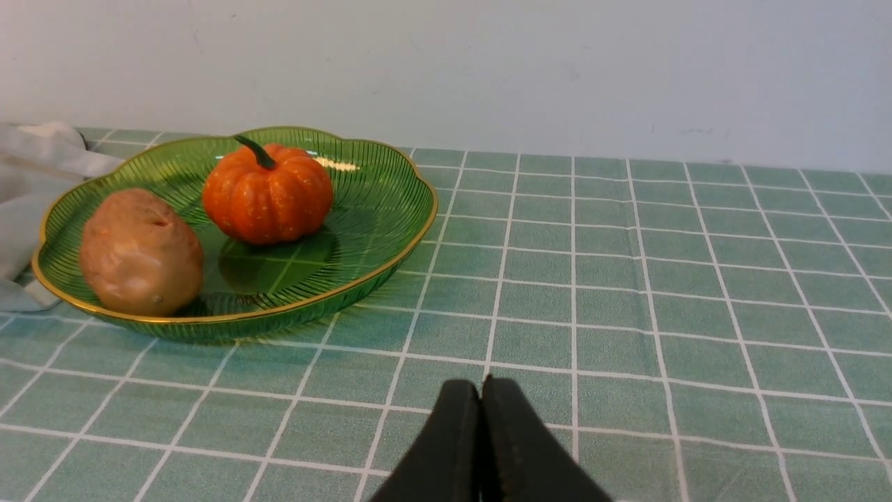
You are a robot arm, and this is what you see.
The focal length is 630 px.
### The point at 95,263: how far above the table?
~4.4cm

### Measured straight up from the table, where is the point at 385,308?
~0.0cm

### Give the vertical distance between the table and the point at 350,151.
~3.3cm

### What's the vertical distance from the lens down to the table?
~24.3cm

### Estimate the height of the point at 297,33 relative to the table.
~9.6cm

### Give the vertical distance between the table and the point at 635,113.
~4.1cm

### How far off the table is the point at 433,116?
~2.9cm

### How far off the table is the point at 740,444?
~0.0cm

